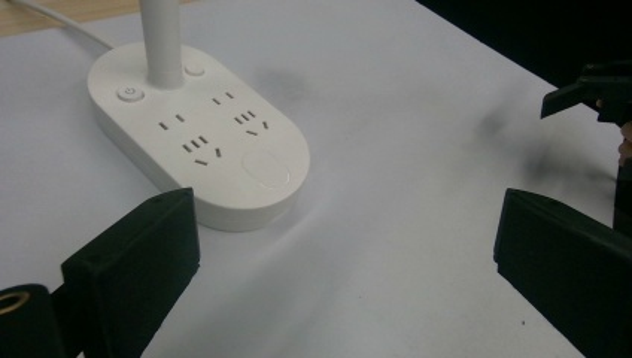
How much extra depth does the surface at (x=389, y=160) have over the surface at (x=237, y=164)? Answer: 9.3 cm
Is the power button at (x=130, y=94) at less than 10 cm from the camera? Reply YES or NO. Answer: NO
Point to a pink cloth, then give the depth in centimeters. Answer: I don't see a pink cloth.
